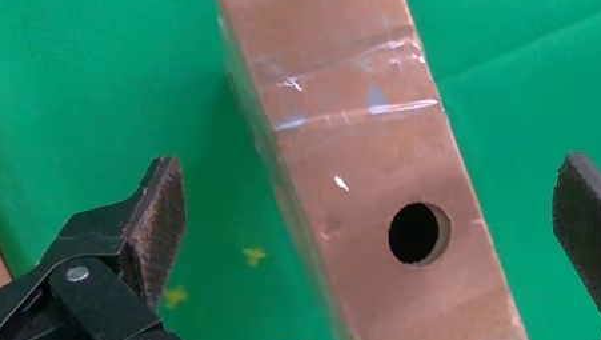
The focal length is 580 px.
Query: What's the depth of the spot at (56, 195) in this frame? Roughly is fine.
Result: Roughly 0.39 meters
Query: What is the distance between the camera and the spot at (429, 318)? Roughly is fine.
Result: Roughly 0.17 meters
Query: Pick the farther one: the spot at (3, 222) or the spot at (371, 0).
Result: The spot at (3, 222)
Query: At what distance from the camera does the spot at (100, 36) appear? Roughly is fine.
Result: Roughly 0.37 meters
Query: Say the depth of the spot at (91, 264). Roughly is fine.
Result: Roughly 0.11 meters
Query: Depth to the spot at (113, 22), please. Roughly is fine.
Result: Roughly 0.37 meters
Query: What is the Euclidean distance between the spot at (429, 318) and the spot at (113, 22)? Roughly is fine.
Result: Roughly 0.29 meters
